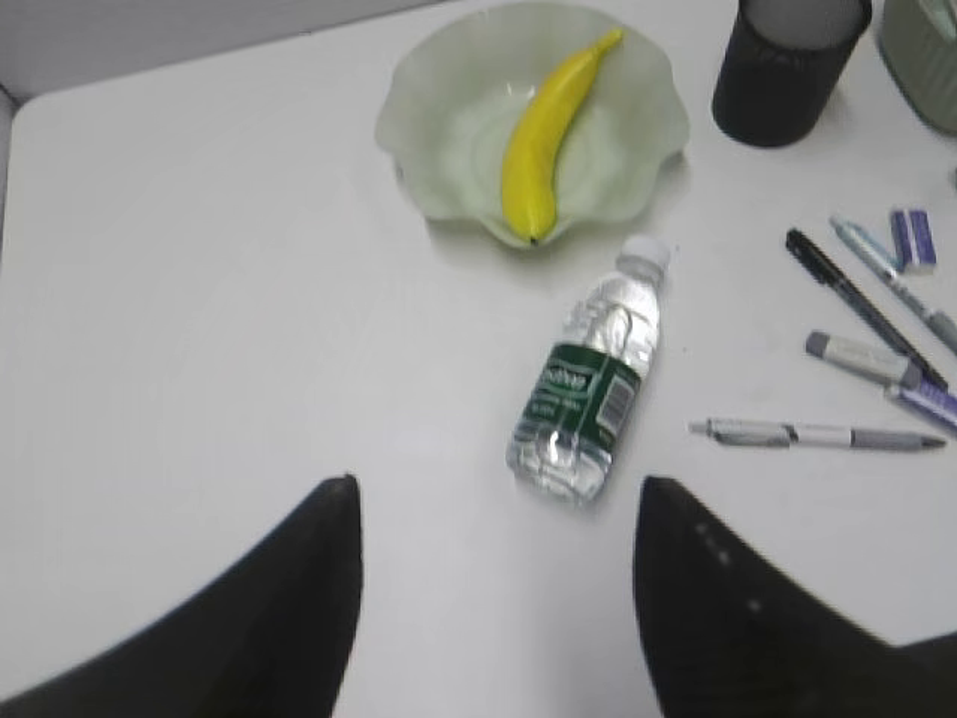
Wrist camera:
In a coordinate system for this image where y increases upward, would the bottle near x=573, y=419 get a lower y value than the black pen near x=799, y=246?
yes
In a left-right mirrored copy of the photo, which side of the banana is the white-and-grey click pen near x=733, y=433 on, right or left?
left
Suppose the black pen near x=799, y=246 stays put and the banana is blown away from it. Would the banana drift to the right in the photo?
no
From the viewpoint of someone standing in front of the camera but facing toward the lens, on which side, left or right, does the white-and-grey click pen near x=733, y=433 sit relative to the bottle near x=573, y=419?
left
